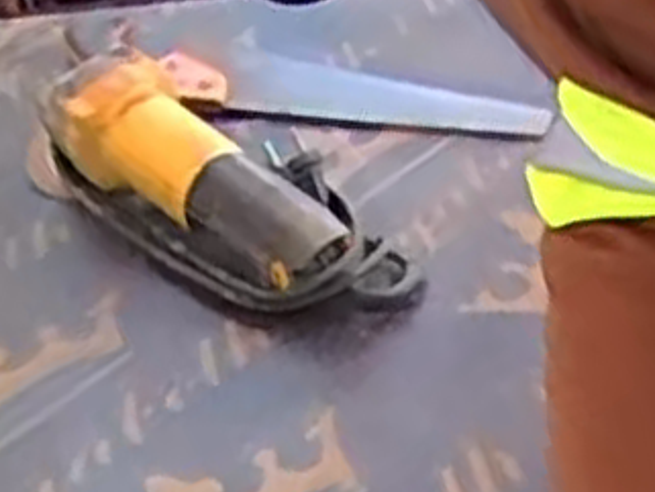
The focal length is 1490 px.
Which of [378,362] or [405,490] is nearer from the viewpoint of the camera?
[405,490]

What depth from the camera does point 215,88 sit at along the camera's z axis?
106.7cm

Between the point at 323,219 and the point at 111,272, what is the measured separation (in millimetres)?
155

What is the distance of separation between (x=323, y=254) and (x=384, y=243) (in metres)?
0.077

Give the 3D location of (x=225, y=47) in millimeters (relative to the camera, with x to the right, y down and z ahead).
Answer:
(-75, -149, 1133)

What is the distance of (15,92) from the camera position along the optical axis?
1161 mm

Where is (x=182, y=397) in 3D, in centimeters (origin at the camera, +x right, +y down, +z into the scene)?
(-7.7, 8.2, 82.2)

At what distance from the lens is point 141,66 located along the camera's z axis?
962 millimetres

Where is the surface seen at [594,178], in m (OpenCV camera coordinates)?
(0.062, -0.016, 0.339)

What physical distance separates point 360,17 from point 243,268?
1.083ft

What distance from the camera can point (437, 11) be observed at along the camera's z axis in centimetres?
112.6

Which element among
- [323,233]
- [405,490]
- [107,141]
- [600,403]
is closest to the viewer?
[600,403]

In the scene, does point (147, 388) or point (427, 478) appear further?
point (147, 388)

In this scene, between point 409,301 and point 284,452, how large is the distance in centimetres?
13.1

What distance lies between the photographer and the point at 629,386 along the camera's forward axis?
336 millimetres

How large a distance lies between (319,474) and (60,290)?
23.6 centimetres

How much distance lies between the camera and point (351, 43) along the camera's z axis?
43.48 inches

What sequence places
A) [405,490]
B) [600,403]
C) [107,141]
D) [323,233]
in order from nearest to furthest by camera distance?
[600,403] < [405,490] < [323,233] < [107,141]

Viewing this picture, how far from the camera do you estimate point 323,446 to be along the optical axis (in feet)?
2.528

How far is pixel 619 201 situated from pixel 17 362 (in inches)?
23.11

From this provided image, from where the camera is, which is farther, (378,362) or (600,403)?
(378,362)

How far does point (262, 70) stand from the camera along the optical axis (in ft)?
3.583

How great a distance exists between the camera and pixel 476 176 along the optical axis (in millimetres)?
961
